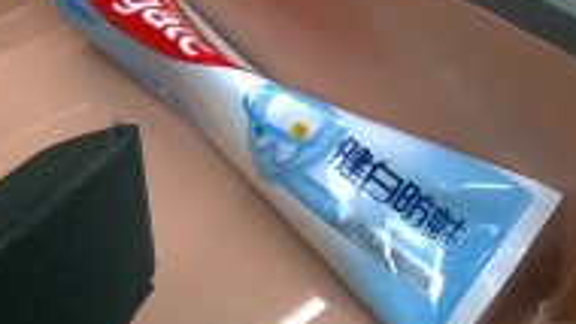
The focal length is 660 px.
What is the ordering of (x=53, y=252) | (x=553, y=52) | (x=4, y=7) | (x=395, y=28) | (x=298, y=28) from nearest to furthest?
(x=53, y=252)
(x=553, y=52)
(x=395, y=28)
(x=298, y=28)
(x=4, y=7)

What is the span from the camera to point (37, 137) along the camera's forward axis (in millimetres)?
247

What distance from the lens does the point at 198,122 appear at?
8.63 inches

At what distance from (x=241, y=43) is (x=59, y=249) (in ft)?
0.587

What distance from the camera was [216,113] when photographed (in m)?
0.205

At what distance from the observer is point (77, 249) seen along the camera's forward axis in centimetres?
7.7

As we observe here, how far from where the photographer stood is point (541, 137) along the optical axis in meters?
0.168

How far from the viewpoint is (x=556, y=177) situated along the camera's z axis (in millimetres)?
169

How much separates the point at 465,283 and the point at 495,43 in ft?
0.208

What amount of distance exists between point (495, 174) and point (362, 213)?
0.039 m

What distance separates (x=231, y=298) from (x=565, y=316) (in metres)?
0.097

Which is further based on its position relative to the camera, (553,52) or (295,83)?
(295,83)

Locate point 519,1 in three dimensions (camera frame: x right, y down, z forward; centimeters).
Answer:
(5.7, -3.9, 15.2)

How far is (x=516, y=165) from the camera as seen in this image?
178 mm

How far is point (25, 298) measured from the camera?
0.230ft

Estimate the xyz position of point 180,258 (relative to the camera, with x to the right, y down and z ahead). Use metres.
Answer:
(-0.031, 0.029, 0.213)

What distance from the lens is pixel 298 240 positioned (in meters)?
0.214

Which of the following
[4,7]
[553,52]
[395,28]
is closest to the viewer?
[553,52]

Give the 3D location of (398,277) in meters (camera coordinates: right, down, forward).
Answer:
(0.030, 0.031, 0.177)

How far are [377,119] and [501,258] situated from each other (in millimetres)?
64

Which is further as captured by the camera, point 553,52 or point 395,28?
point 395,28

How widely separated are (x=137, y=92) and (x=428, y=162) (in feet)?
0.407

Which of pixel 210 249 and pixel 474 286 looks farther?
pixel 210 249
